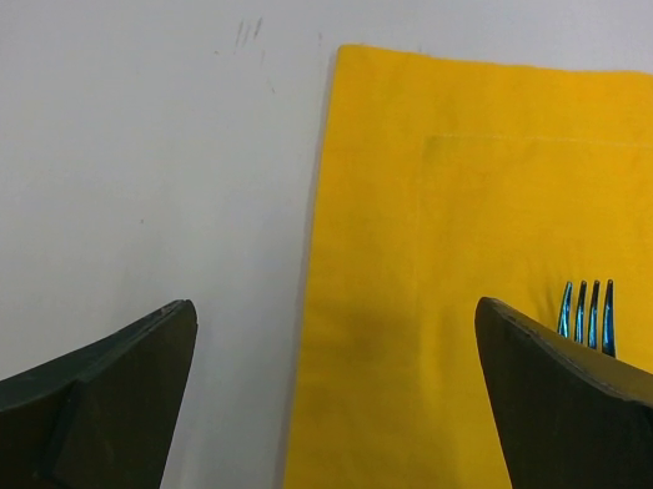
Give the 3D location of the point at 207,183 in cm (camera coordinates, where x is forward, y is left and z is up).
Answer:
(21.0, 5.1, 2.6)

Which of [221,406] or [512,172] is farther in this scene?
[512,172]

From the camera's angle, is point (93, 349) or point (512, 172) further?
point (512, 172)

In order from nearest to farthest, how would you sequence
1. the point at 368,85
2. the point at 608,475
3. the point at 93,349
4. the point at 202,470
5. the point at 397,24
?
1. the point at 608,475
2. the point at 93,349
3. the point at 202,470
4. the point at 368,85
5. the point at 397,24

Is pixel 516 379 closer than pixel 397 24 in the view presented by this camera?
Yes

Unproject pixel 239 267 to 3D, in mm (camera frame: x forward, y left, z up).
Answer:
(194, 35, -9)

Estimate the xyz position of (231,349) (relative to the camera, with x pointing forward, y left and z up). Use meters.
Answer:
(0.181, 0.035, -0.039)

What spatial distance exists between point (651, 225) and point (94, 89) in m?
0.257

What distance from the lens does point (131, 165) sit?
213 millimetres

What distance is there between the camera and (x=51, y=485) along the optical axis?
0.075 metres

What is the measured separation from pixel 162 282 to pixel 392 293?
0.090 meters

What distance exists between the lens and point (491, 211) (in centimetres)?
20.5

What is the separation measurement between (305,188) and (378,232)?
37 millimetres

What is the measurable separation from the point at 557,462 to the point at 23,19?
0.299 metres

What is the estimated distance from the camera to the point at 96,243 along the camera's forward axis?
0.649 ft

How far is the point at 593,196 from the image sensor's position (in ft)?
0.685

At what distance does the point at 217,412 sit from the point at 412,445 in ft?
0.226

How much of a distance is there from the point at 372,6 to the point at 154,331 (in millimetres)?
213

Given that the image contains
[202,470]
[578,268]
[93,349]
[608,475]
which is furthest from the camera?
[578,268]

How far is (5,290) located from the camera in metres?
0.189

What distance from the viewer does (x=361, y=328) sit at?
0.600 feet

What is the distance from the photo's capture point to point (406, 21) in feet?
0.829

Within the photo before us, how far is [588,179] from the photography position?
213mm
